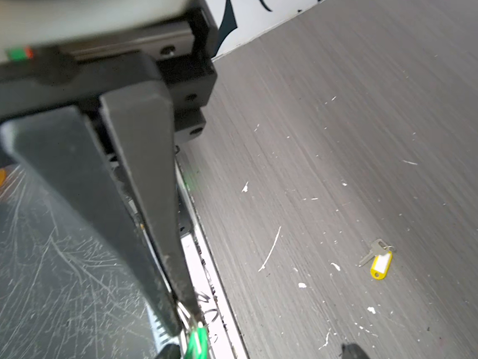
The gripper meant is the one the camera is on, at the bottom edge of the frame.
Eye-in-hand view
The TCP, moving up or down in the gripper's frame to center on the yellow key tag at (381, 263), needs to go 197 millimeters down.
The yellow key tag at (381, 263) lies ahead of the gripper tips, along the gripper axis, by 281 millimeters.
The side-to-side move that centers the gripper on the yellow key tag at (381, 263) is 186 millimeters right.
